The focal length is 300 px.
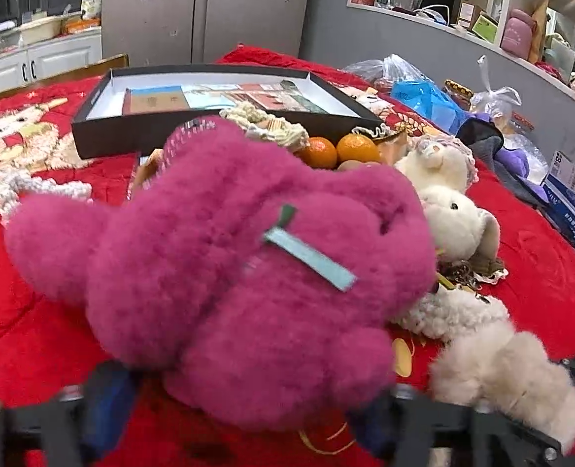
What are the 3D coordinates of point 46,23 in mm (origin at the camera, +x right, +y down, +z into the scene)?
(-1218, -1192, 938)

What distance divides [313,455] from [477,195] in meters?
0.338

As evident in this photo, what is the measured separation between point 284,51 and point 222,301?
1.462m

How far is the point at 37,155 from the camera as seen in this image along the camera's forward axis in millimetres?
213

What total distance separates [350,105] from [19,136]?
0.410 m

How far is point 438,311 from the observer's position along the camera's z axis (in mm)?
141

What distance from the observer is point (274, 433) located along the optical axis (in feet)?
0.338

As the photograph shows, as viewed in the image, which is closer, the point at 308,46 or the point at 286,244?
the point at 286,244

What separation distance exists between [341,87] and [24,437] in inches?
21.66

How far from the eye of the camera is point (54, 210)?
0.082 meters

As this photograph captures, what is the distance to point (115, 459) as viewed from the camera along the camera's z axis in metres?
0.077

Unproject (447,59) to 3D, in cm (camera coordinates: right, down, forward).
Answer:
(48.6, -50.3, 69.0)

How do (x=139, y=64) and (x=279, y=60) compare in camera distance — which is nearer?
(x=279, y=60)

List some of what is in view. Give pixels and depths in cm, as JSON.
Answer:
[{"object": "magenta plush", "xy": [241, 267], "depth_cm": 7.2}]

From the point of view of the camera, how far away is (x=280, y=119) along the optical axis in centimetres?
23.7

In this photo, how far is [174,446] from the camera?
8.9 centimetres

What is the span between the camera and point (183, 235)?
73mm

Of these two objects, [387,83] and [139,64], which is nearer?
[387,83]
